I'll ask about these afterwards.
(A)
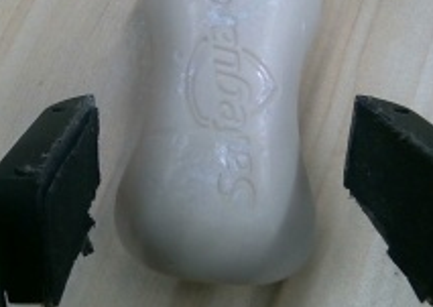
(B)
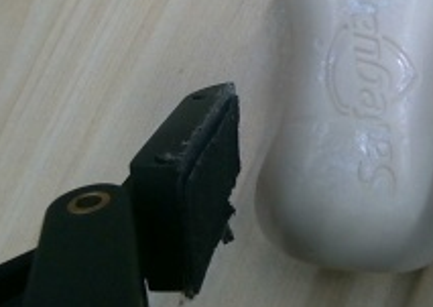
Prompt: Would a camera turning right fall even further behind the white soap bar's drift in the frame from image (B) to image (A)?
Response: Yes

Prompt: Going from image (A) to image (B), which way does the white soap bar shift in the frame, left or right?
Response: Right

